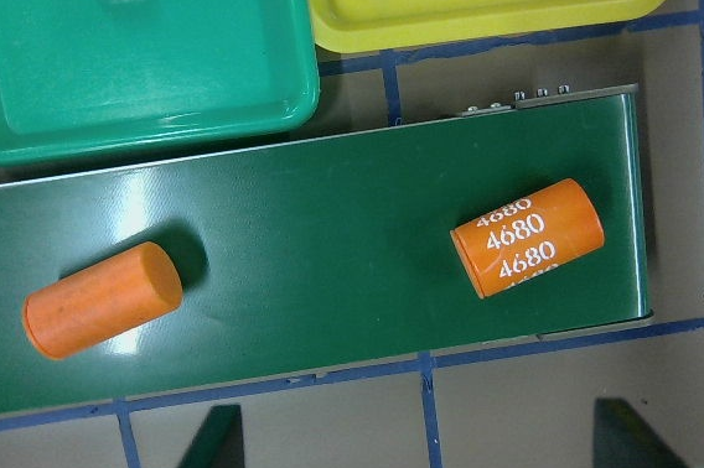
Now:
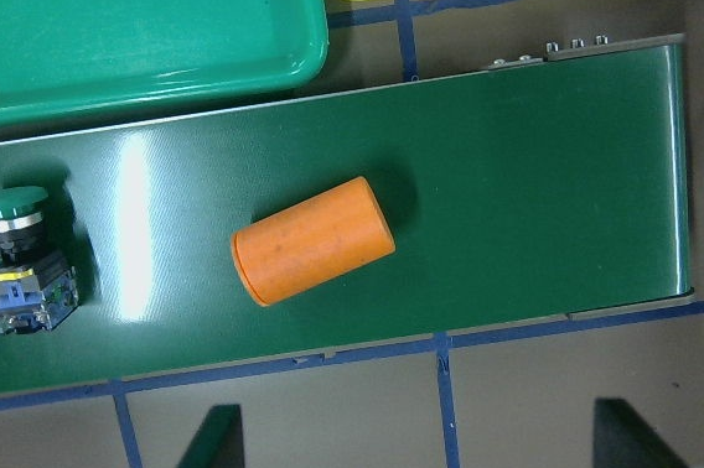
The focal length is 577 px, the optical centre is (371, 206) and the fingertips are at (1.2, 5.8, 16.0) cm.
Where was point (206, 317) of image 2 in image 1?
[206, 341]
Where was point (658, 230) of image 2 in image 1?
[619, 258]
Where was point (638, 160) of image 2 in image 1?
[599, 198]
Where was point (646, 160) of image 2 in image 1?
[606, 198]
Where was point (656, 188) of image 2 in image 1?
[616, 222]
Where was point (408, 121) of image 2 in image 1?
[391, 164]
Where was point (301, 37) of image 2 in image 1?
[295, 85]
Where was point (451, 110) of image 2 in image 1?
[430, 153]
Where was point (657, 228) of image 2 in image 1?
[618, 256]
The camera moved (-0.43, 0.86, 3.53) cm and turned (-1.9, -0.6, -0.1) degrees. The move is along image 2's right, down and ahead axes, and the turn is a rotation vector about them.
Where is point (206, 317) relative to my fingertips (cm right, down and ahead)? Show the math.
In image 1: (206, 341)
Lens distortion: small
Corrected for the turn = (206, 341) rotated by (1.9, 0.6, 0.1) degrees = (213, 320)
Disparity in x = 213 - 206 = 7 px, too small to triangulate
Depth by eye: about 34.7 cm
Right of the camera = (x - centre x) * depth / focal length = (206 - 371) * 34.7 / 577 = -9.9 cm
Down from the camera = (y - centre y) * depth / focal length = (317 - 206) * 34.7 / 577 = 6.7 cm
Offset = (right, down, depth) - fingertips = (-9.9, 6.7, 34.7) - (1.2, 5.8, 16.0) = (-11.1, 0.9, 18.7) cm
Between the fingers? no
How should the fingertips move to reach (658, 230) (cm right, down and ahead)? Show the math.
In image 1: (619, 258)
Lens distortion: small
Corrected for the turn = (619, 258) rotated by (1.9, 0.6, 0.1) degrees = (625, 239)
Disparity in x = 625 - 658 = -33 px
Pixels from centre = 625 - 371 = 254 px
Depth = (focal length * move right - pixels from centre * move ahead) / disparity = (577 * (-0.43) - 254 * 3.53) / (-33) = (-248.11 - 896.62) / (-33) = -1144.73 / (-33) = 34.7 cm
Right of the camera = (x - centre x) * depth / focal length = (658 - 371) * 34.7 / 577 = 17.3 cm
Down from the camera = (y - centre y) * depth / focal length = (230 - 206) * 34.7 / 577 = 1.4 cm
Offset = (right, down, depth) - fingertips = (17.3, 1.4, 34.7) - (1.2, 5.8, 16.0) = (16.1, -4.4, 18.7) cm
Between the fingers? no
